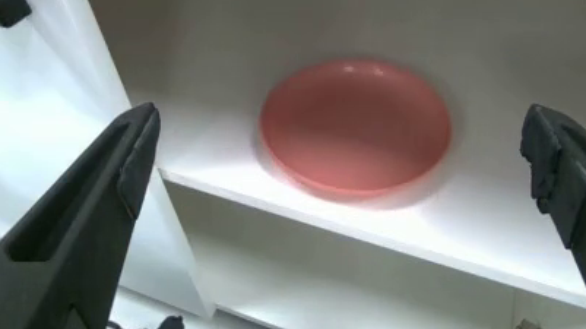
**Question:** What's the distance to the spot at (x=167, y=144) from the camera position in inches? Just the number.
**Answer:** 16.7

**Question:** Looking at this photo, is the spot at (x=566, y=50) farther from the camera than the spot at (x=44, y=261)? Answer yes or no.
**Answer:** Yes.

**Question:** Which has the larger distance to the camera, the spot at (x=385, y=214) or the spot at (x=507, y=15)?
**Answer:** spot at (x=507, y=15)

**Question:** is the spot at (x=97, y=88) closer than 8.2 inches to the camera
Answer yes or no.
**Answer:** No.

